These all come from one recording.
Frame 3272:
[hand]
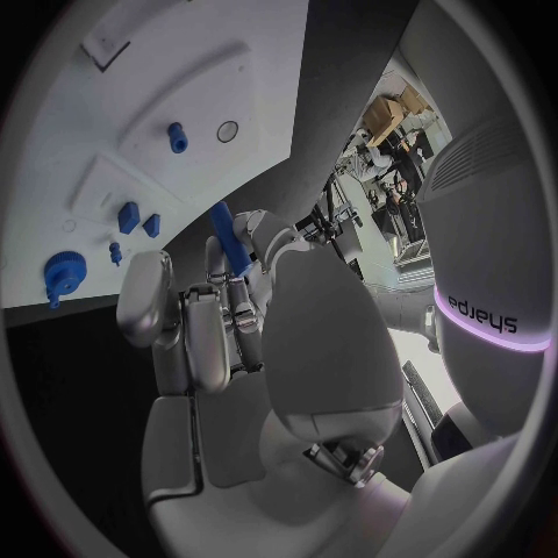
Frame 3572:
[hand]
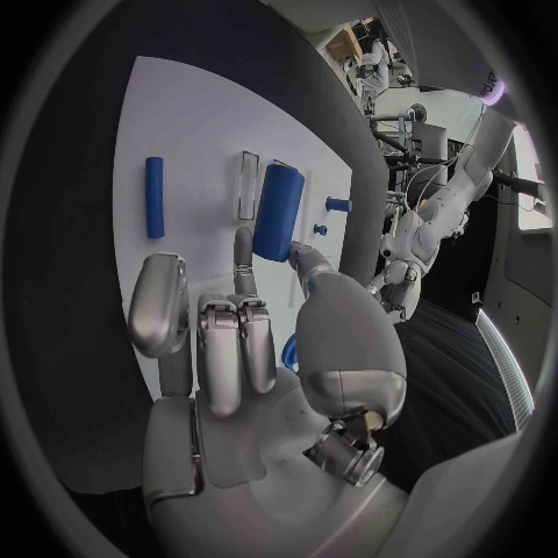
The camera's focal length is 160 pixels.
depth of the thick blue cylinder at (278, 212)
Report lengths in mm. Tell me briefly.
114 mm.
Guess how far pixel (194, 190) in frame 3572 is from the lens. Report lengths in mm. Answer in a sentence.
The camera is 123 mm from pixel (194, 190) in frame 3572.
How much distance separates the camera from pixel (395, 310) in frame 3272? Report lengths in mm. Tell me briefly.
Somewhere near 376 mm.
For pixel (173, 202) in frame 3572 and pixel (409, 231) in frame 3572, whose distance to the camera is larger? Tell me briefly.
Farther: pixel (409, 231) in frame 3572
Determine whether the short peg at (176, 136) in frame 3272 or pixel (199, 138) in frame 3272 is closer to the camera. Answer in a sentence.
It's the short peg at (176, 136) in frame 3272.
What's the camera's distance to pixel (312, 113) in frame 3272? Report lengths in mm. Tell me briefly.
161 mm, roughly.
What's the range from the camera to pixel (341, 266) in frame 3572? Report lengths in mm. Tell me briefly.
Roughly 360 mm from the viewpoint.
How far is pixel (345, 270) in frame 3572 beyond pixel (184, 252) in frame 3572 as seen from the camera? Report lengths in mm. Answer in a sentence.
Pixel (345, 270) in frame 3572 is farther by 258 mm.
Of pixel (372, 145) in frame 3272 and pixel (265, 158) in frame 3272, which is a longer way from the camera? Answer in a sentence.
The farther one is pixel (372, 145) in frame 3272.
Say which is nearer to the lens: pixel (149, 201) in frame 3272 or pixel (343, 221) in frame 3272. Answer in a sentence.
Pixel (149, 201) in frame 3272 is closest.
